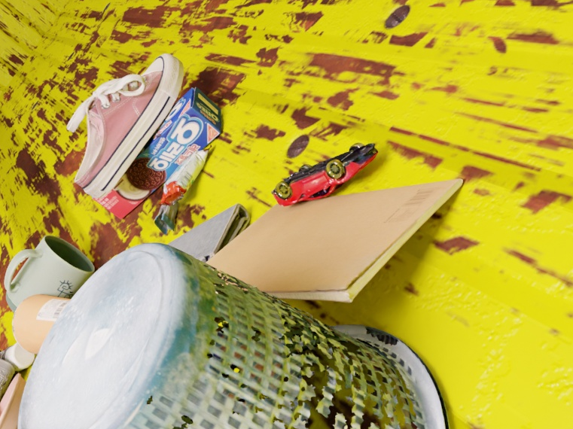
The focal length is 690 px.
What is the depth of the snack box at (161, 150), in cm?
93.9
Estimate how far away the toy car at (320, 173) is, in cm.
62.2
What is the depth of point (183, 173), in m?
0.848
